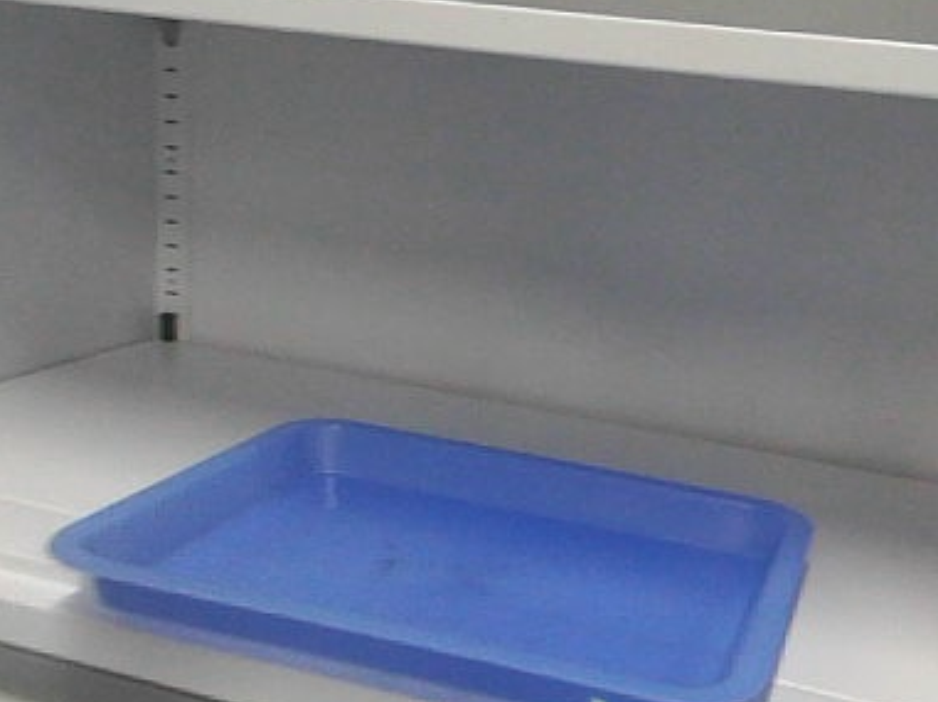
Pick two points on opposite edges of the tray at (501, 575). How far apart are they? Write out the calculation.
Actual size ≈ 32.2 cm
Edge pixels: (121, 501), (783, 630)
Apparent size = √((783 − 121)² + (630 − 501)²) = 674 px
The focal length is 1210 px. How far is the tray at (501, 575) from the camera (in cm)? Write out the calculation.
Distance from the camera = focal length × actual size ÷ apparent size = 1210 × 32.2 ÷ 674 = 57.8 cm
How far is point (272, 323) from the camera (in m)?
0.985
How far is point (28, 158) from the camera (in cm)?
83.9
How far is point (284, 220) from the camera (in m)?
0.957
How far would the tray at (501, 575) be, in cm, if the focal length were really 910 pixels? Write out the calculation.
Distance from the camera = focal length × actual size ÷ apparent size = 910 × 32.2 ÷ 674 = 43.5 cm
